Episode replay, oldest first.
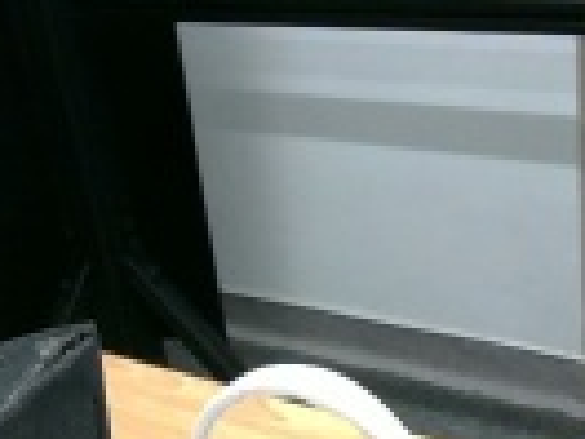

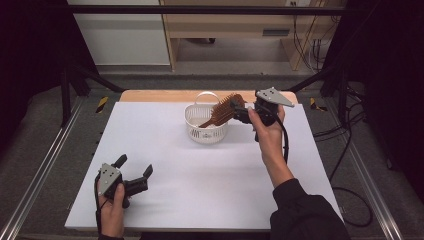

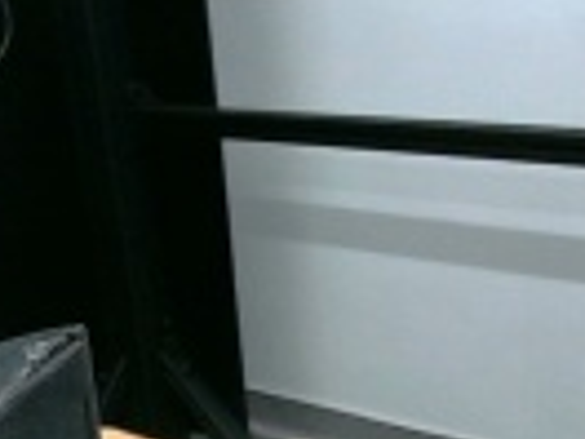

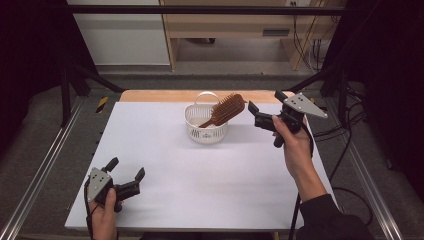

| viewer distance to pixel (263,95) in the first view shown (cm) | 169 |
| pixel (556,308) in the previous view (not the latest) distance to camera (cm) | 150 |
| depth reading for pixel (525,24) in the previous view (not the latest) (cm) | 140 |
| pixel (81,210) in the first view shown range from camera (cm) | 159 |
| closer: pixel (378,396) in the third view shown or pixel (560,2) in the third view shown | pixel (560,2) in the third view shown |
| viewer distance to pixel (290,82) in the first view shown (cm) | 165 |
